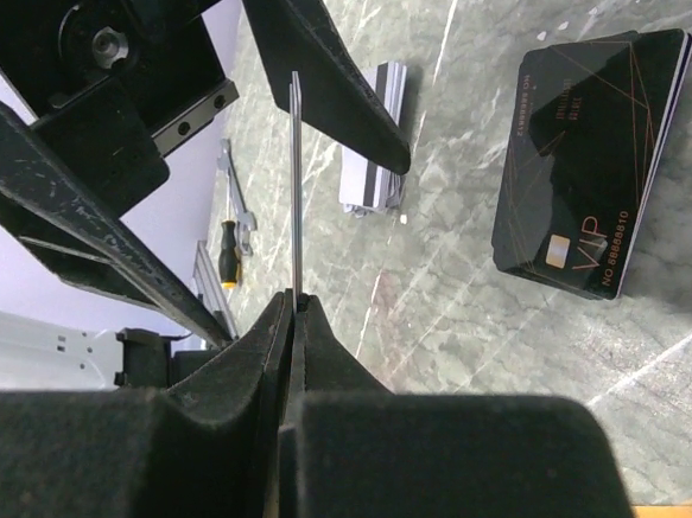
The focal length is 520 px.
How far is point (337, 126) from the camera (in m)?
0.197
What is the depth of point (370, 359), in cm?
32.4
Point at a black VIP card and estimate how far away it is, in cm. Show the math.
Pixel: (598, 84)
Edge pixels: (540, 281), (612, 36)
Span in pixels = sqrt((612 - 540)**2 + (281 - 36)**2) = 255 px
Actual span ~ 8.8 cm
Depth = focal length * actual span / span in pixels = 520 * 8.8 / 255 = 17.9 cm
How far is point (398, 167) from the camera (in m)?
0.188
